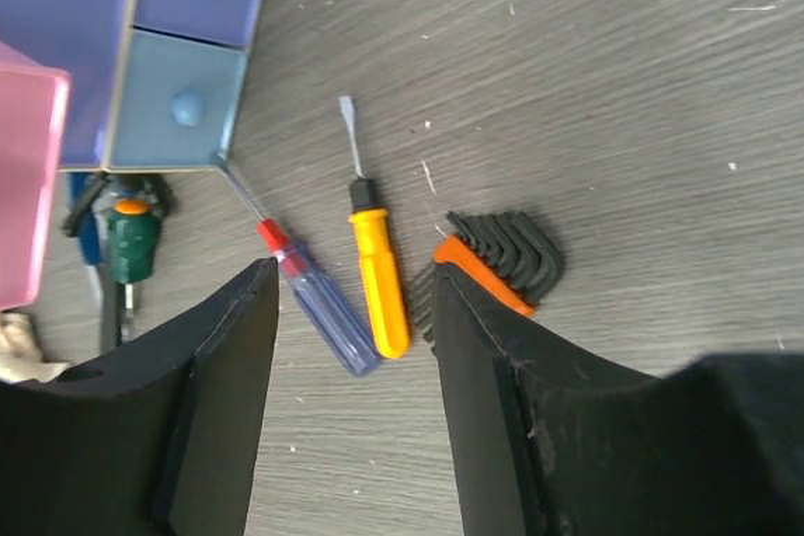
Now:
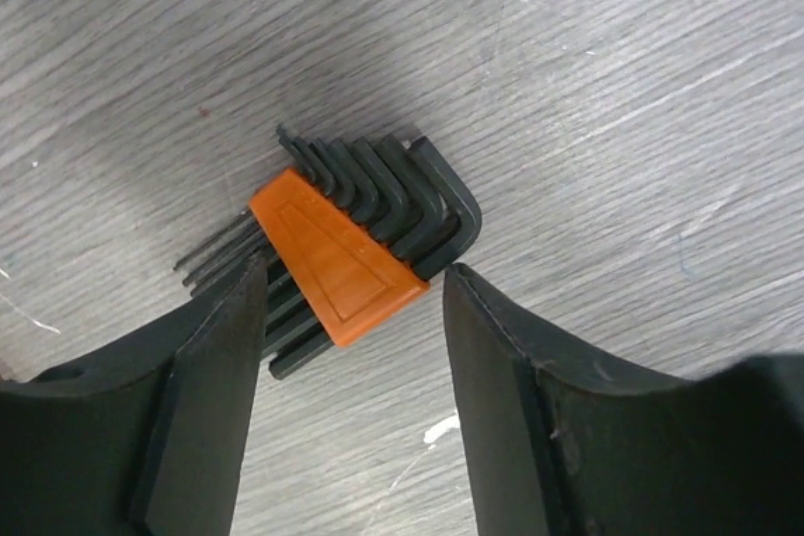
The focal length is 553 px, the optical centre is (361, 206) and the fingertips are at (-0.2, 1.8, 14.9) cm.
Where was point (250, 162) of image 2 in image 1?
[609, 154]
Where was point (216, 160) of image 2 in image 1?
[586, 148]
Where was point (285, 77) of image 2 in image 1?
[652, 102]
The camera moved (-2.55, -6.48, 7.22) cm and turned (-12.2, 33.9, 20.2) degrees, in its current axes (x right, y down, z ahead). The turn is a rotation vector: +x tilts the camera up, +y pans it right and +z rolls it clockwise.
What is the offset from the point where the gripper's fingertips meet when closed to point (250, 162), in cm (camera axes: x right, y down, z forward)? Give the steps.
Match in image 1: (609, 154)
Lens distortion: small
Without the rotation = (609, 154) rotated by (12.2, -33.9, -20.2) degrees = (221, 13)
Parallax in y = 13 - 162 = -149 px
Pixels from centre = 13 - 206 = -193 px
Depth = (focal length * move down - pixels from centre * move ahead) / parallax = (553 * (-6.48) - (-193) * 7.22) / (-149) = (-3583.44 - (-1393.46)) / (-149) = -2189.98 / (-149) = 14.7 cm
Right of the camera = (x - centre x) * depth / focal length = (250 - 361) * 14.7 / 553 = -3.0 cm
Down from the camera = (y - centre y) * depth / focal length = (162 - 206) * 14.7 / 553 = -1.2 cm
Offset = (right, down, depth) - fingertips = (-3.0, -1.2, 14.7) - (-0.2, 1.8, 14.9) = (-2.8, -3.0, -0.2) cm
Would the fingertips close on that exact spot? no
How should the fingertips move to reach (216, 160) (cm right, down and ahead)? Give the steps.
Match in image 1: (586, 148)
Lens distortion: small
Without the rotation = (586, 148) rotated by (12.2, -33.9, -20.2) degrees = (198, 11)
Parallax in y = 11 - 160 = -149 px
Pixels from centre = 11 - 206 = -195 px
Depth = (focal length * move down - pixels from centre * move ahead) / parallax = (553 * (-6.48) - (-195) * 7.22) / (-149) = (-3583.44 - (-1407.9)) / (-149) = -2175.54 / (-149) = 14.6 cm
Right of the camera = (x - centre x) * depth / focal length = (216 - 361) * 14.6 / 553 = -3.8 cm
Down from the camera = (y - centre y) * depth / focal length = (160 - 206) * 14.6 / 553 = -1.2 cm
Offset = (right, down, depth) - fingertips = (-3.8, -1.2, 14.6) - (-0.2, 1.8, 14.9) = (-3.6, -3.0, -0.3) cm
Would the fingertips close on that exact spot? no
